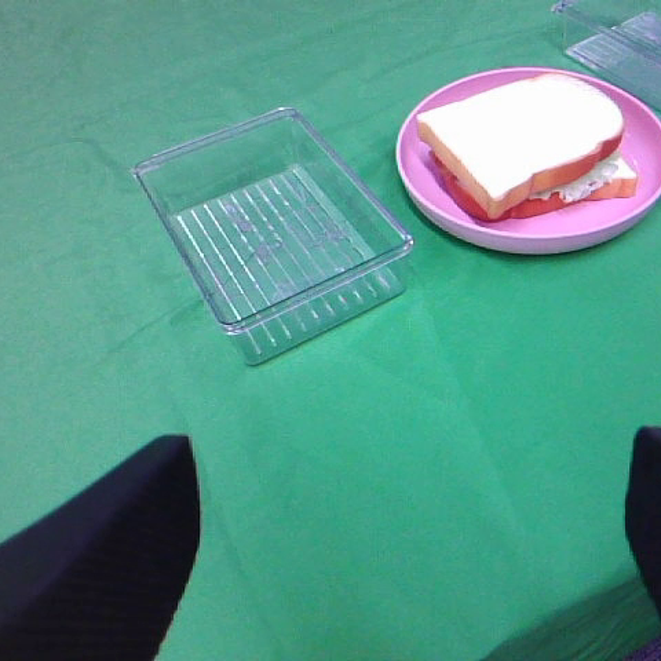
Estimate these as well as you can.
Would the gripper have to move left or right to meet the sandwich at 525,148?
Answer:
right
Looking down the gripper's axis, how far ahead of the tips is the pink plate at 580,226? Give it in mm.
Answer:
385 millimetres
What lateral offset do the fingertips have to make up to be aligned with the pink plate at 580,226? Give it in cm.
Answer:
right: 13.1 centimetres
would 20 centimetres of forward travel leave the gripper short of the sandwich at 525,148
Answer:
yes
